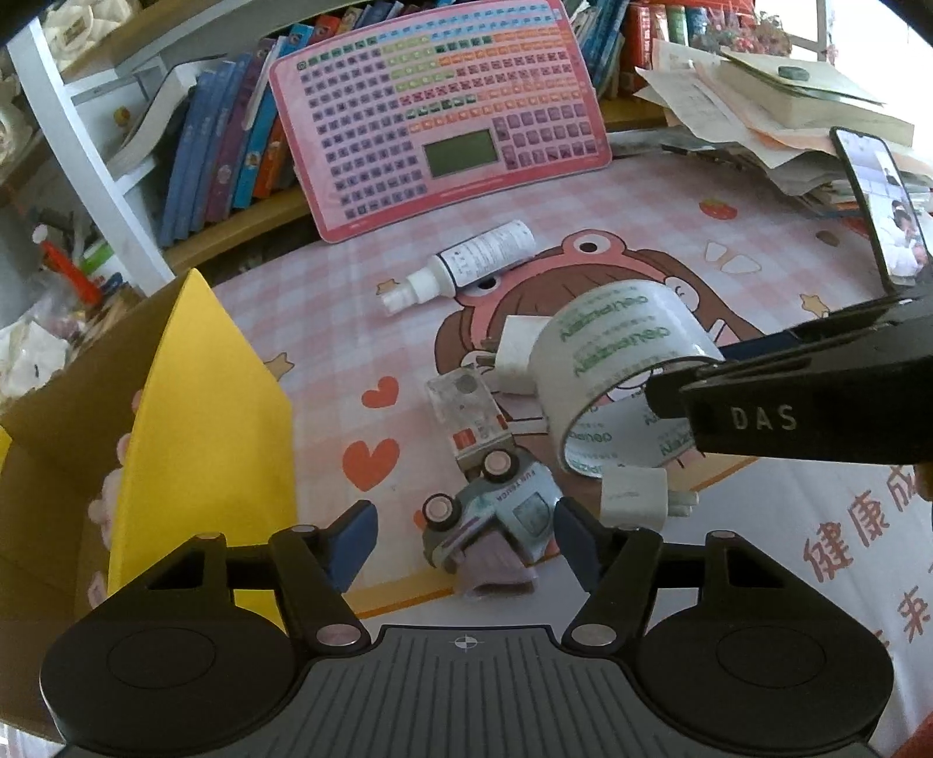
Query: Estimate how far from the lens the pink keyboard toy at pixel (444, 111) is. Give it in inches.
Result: 14.1in
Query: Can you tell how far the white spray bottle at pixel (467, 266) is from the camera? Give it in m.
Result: 0.288m
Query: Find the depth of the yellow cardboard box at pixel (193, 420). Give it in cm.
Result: 15.3cm
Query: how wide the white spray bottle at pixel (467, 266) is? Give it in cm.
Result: 3.0cm
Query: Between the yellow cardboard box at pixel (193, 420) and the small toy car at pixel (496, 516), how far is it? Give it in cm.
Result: 12.9cm
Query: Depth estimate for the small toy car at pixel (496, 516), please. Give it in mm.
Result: 161mm
